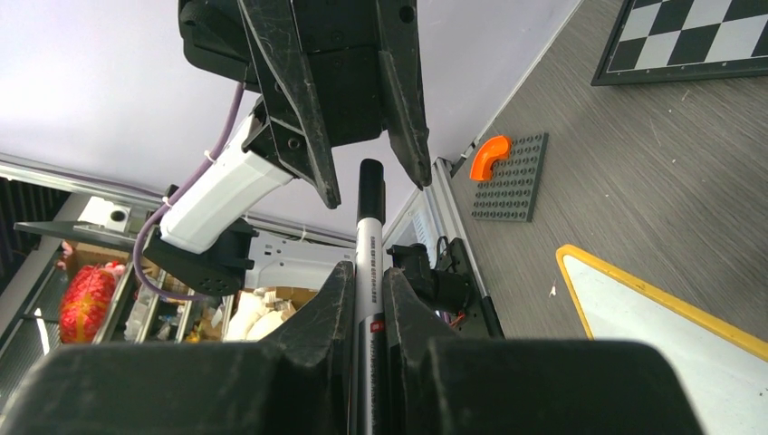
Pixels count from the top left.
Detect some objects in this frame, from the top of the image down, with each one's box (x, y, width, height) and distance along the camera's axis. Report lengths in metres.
1. black and white checkerboard: [596, 0, 172, 82], 0.408 m
2. gray studded baseplate: [471, 133, 77, 89], 0.578 m
3. orange plastic pipe elbow: [470, 136, 43, 45], 0.610 m

